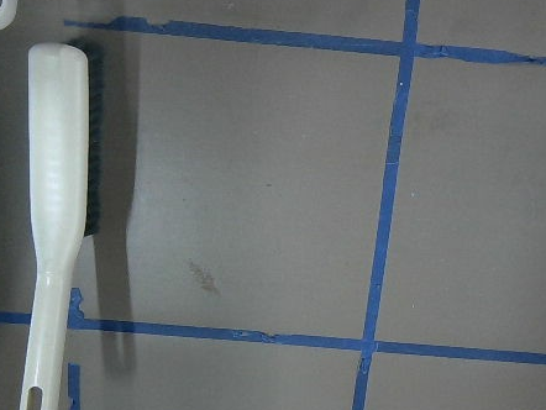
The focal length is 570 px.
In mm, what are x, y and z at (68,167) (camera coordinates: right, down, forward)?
(-138, -25, 400)

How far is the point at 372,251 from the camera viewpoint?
0.458 meters

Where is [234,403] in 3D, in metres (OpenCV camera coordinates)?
(-0.034, 0.172, 0.495)

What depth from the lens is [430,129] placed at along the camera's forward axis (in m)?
0.433

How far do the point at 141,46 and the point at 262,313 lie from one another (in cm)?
22.7

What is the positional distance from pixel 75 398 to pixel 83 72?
0.921ft

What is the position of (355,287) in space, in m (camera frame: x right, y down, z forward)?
(0.067, 0.067, 0.465)

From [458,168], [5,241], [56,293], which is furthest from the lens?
[5,241]

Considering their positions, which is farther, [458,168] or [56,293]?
[458,168]

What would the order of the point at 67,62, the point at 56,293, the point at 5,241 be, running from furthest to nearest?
the point at 5,241
the point at 56,293
the point at 67,62

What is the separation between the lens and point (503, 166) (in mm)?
437

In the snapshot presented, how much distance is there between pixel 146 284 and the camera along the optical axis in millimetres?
473

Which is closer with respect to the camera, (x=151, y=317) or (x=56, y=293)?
(x=56, y=293)

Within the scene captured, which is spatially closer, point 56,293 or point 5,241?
point 56,293

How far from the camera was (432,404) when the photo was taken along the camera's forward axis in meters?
0.487

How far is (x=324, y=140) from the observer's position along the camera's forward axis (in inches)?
17.29

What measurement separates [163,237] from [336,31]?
0.207 metres

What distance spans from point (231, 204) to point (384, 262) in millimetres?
131

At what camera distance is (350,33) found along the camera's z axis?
421 mm

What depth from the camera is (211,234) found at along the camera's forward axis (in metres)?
0.460

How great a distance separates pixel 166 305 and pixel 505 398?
0.991ft

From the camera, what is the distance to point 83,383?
0.496 meters

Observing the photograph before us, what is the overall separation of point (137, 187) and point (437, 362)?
287mm
